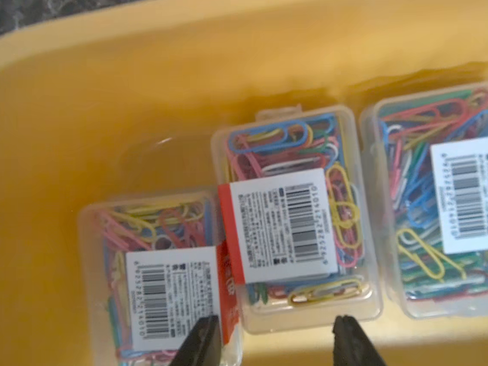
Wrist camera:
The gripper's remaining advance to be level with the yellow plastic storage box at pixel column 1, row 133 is 0.9 cm.
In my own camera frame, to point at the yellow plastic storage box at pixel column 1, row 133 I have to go up.
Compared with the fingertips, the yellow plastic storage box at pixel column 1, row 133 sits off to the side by 7.2 cm left.
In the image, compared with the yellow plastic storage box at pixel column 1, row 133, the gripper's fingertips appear lower.
